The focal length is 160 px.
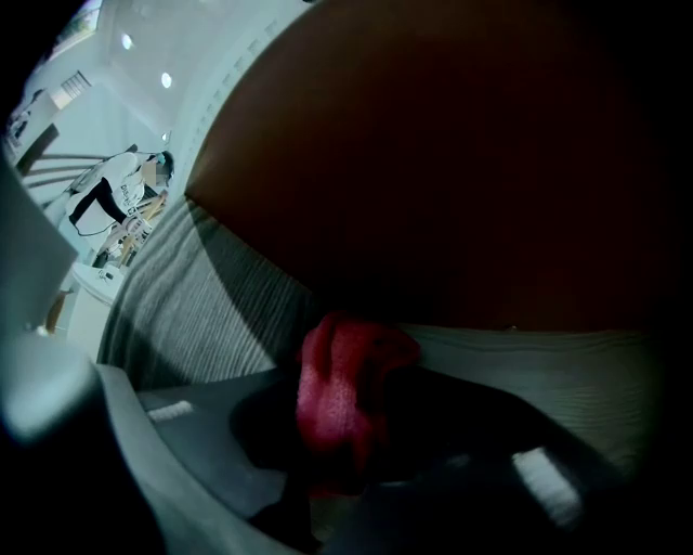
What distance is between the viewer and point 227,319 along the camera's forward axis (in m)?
0.060

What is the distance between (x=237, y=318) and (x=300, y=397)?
49 millimetres

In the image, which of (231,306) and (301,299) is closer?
(231,306)

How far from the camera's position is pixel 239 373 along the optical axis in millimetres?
62

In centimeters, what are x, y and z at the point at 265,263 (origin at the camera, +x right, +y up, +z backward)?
(-4.0, 0.6, -7.6)

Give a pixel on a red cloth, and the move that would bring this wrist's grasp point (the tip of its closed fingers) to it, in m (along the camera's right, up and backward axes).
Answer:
(349,379), offset (0.008, 0.002, 0.034)

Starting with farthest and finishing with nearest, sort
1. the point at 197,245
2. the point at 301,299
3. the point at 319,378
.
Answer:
the point at 301,299
the point at 319,378
the point at 197,245

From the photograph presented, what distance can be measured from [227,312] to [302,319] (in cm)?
4.5

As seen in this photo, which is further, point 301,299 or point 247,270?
point 301,299

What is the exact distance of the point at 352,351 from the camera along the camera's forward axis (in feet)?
0.258

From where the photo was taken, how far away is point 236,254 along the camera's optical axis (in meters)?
0.063

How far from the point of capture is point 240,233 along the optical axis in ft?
0.199

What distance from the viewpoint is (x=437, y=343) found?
96mm

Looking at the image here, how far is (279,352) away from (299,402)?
2.8cm

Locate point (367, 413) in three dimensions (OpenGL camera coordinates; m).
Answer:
(0.011, -0.071, -0.069)

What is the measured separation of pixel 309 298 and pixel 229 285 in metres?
0.049

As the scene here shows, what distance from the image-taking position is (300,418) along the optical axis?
0.065m

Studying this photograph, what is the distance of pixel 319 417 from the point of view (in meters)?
0.065
